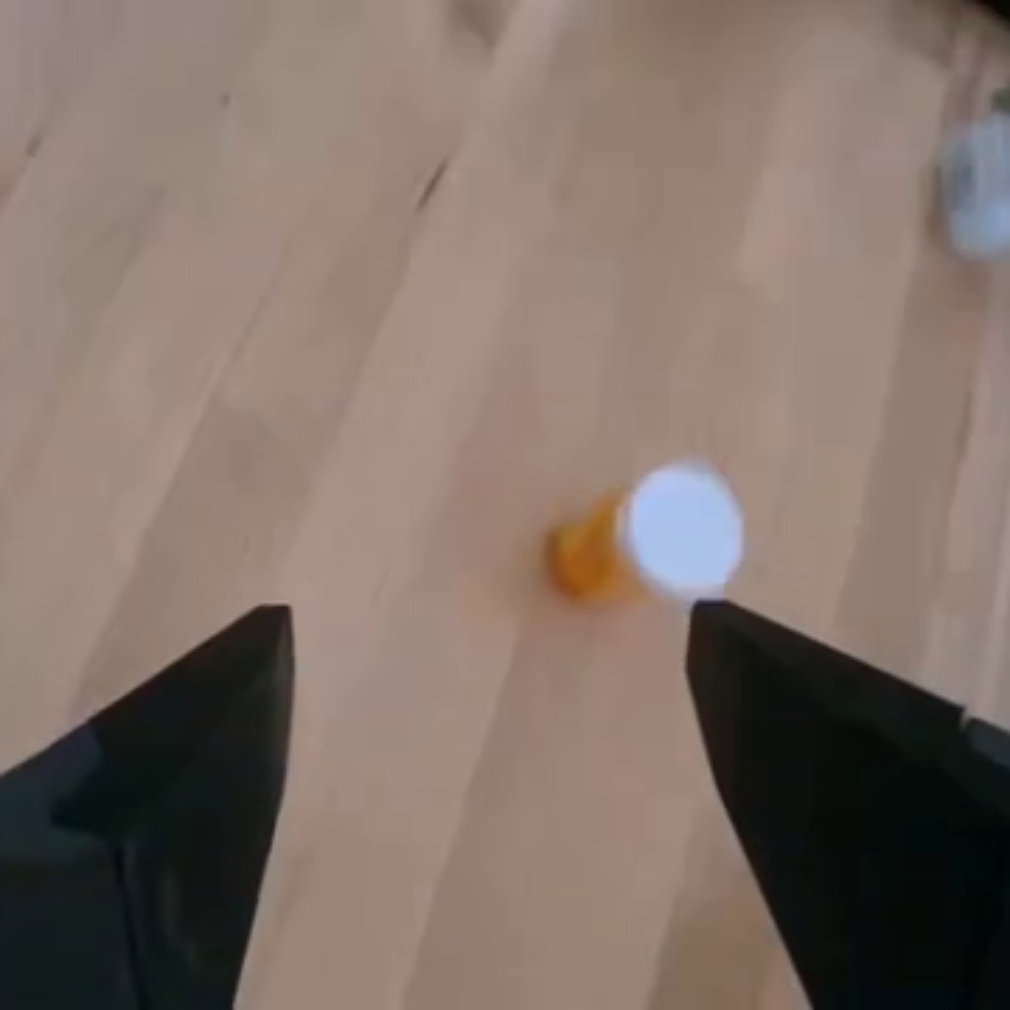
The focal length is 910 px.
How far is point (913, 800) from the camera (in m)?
0.07
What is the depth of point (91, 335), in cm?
32.2
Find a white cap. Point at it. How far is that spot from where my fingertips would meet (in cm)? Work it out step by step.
Where the fingertips would meet: pixel (497, 653), depth ≈ 10.9 cm
White cap: pixel (680, 509), depth ≈ 30.7 cm
Forward = object depth − fingertip depth = 30.7 − 10.9 = 19.8 cm
Right of the fingertips ≈ 8.1 cm
Down from the fingertips ≈ -1.5 cm
Straight-line distance = √(forward² + right² + down²) = √(19.8² + 8.1² + (-1.5)²) = 21.4 cm
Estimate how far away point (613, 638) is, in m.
0.36
